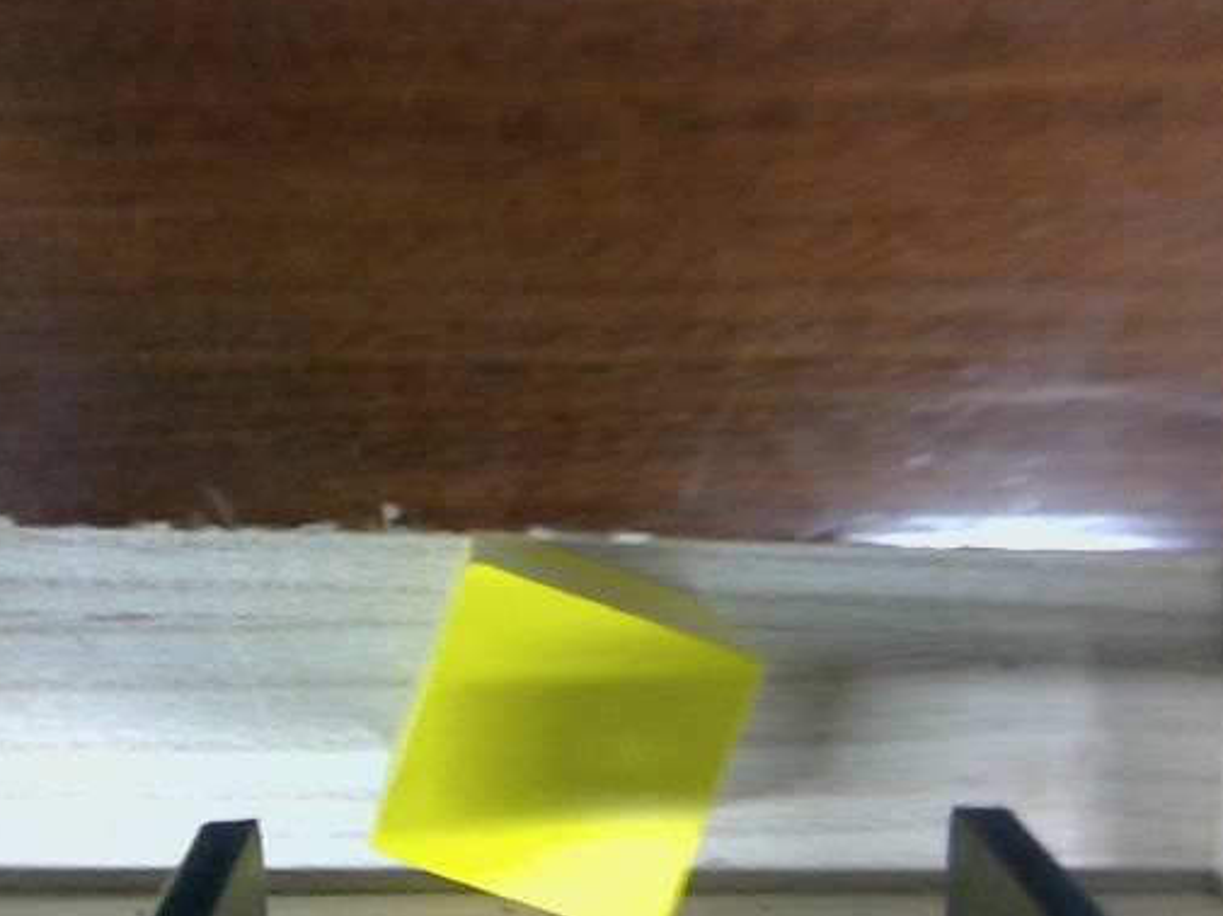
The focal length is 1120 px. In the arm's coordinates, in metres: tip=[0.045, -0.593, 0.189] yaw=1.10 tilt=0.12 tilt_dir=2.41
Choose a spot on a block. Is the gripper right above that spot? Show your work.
Block: at (565, 747)
Spot straight below the gripper: (580, 777)
Error right in the picture: about -0.003 m
Error up in the picture: about 0.005 m
Picture right, in the arm's axes = (cos(yaw), sin(yaw)) = (cos(1.10), sin(1.10)) = (0.454, 0.891)
Picture up, in the arm's axes = (-sin(yaw), cos(yaw)) = (-0.891, 0.454)
Move = error right * picture right + error up * picture up = -0.003 * (0.454, 0.891) + 0.005 * (-0.891, 0.454) = (-0.006, 0.000) m
New position = tip + move = (0.045, -0.593) + (-0.006, 0.000) = (0.039, -0.593) m
Distance to move = sqrt((-0.006)^2 + 0.000^2) = 0.006 m
Lined up (within 0.02 m)? 0.006 < 0.02, so yes
